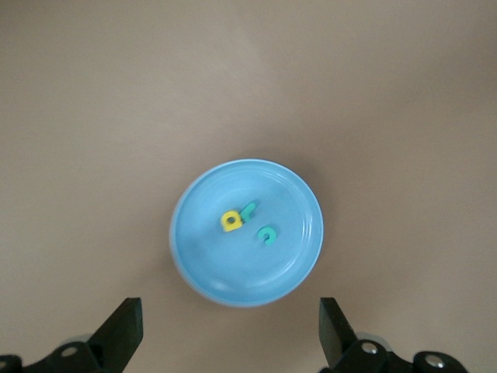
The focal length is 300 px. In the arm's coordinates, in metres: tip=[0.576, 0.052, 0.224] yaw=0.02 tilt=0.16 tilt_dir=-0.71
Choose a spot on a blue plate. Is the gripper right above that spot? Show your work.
Blue plate: at (231, 267)
Spot straight below the gripper: (221, 202)
Gap right in the image: about 0.011 m
Gap up in the image: about -0.090 m
Image right, in the arm's axes = (cos(yaw), sin(yaw)) = (cos(0.02), sin(0.02)) = (1.000, 0.020)
Image up, in the arm's axes = (-sin(yaw), cos(yaw)) = (-0.020, 1.000)
Move = gap right * image right + gap up * image up = 0.011 * (1.000, 0.020) + (-0.090) * (-0.020, 1.000) = (0.013, -0.090) m
Goal = tip + move = (0.576, 0.052) + (0.013, -0.090) = (0.589, -0.038) m
Distance to move = sqrt(0.013^2 + (-0.090)^2) = 0.091 m
Lined up (within 0.02 m)? 0.091 >= 0.02, so no
